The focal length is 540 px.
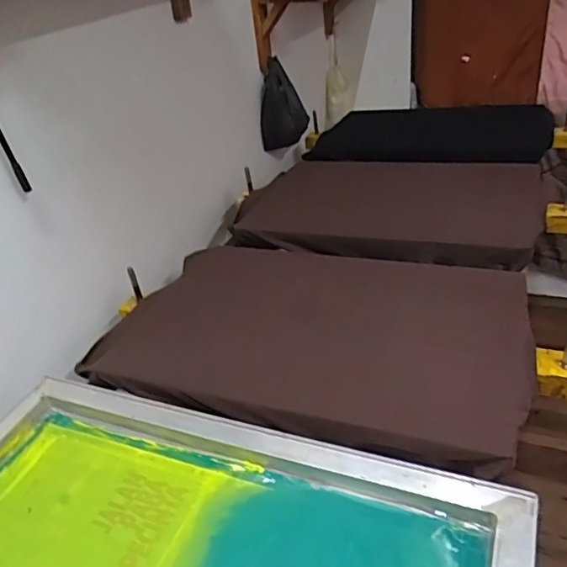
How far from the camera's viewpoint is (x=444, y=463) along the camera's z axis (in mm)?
651

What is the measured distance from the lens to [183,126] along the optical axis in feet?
4.53

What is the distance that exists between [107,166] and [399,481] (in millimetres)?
1014

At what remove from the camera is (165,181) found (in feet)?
4.67

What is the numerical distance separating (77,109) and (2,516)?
2.876 ft

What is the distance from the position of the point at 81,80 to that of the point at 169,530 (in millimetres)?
969

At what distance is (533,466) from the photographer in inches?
61.81

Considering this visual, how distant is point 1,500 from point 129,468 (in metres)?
0.15

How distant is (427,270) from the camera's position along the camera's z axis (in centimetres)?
95.9

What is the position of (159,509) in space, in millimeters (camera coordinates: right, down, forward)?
(-141, 256, 616)

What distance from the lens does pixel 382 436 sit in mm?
675

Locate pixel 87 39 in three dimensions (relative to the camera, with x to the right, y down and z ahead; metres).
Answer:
(-0.412, -0.510, 1.138)

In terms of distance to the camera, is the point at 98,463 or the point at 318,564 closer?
the point at 318,564

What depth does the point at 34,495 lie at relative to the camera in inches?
25.78

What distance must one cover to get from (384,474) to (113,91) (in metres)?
1.03

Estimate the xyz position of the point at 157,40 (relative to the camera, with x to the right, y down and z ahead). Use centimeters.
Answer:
(-27.9, -53.8, 120.4)

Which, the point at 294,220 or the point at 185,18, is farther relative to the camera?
the point at 294,220

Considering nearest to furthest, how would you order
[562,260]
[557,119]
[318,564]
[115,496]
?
[318,564] → [115,496] → [557,119] → [562,260]

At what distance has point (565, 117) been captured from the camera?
1.75 m

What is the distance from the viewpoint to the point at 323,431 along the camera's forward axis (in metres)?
0.70

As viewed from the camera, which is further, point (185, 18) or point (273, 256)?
point (185, 18)

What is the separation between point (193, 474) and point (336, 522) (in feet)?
0.59

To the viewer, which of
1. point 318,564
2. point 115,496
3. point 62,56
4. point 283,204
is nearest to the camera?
point 318,564
